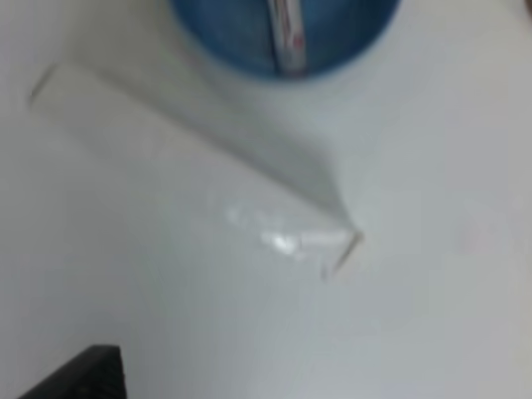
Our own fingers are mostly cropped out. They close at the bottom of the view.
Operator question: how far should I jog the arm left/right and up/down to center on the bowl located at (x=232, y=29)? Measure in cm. 4.2 cm to the left, then 5.1 cm up
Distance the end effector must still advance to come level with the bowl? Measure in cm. 25.0 cm
